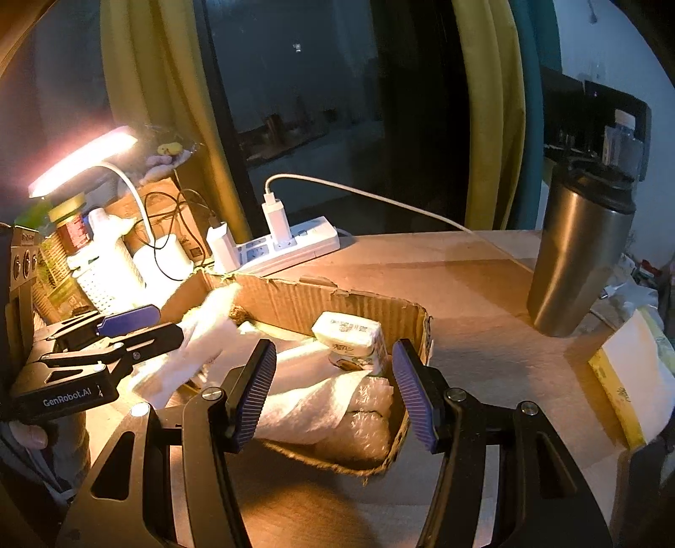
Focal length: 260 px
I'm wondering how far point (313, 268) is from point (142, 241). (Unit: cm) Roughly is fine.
32 centimeters.
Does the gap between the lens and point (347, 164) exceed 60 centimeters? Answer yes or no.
Yes.
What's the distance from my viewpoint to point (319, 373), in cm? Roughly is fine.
19 centimeters.
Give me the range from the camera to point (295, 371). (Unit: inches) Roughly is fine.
7 inches.
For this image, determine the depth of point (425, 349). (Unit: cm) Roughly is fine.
15 centimeters.
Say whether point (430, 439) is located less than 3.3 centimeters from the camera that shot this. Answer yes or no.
No.
